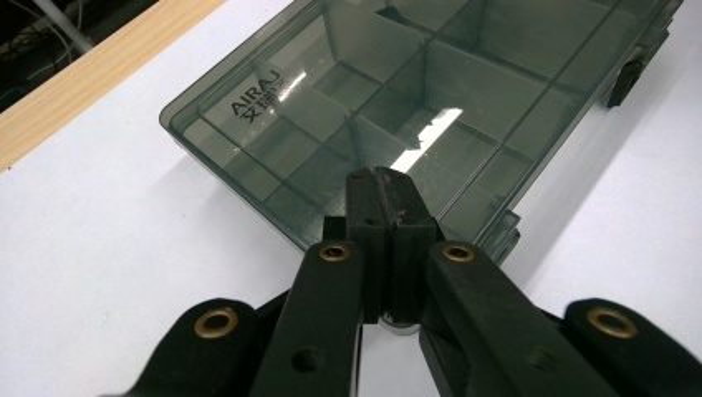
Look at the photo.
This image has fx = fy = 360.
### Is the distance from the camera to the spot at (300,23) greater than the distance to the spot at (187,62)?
No.

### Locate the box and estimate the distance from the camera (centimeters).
(431,91), 17.0 centimetres

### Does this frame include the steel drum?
No.

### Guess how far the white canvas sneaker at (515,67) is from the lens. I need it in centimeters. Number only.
White canvas sneaker not found.

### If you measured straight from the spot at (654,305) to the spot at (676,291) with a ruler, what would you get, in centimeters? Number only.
1.0

